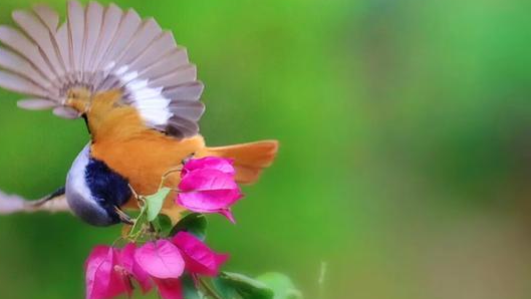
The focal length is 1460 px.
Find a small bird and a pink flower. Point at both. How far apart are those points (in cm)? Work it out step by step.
Small bird: pixel (110, 107), depth ≈ 65.0 cm
Pink flower: pixel (209, 186), depth ≈ 58.4 cm
Gap across the image ≈ 5.5 cm
Depth gap = 65.0 - 58.4 = 6.6 cm
Total distance = sqrt(gap across the image^2 + depth gap^2) = sqrt(5.5^2 + 6.6^2) = 8.6 cm
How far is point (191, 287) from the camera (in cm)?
62.7
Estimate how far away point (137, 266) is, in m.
0.58
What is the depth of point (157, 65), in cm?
62.8
